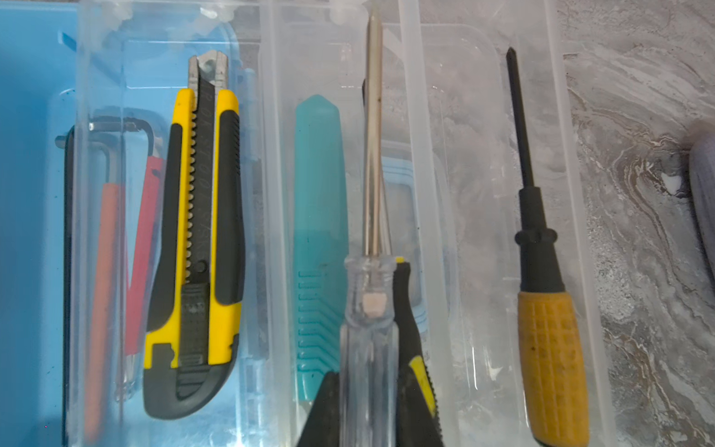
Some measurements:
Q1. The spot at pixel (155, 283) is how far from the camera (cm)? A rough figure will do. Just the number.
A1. 14

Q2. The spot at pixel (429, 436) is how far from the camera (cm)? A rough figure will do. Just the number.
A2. 6

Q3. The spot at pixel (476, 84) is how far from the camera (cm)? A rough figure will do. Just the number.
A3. 26

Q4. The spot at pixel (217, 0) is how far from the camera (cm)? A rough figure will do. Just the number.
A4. 14

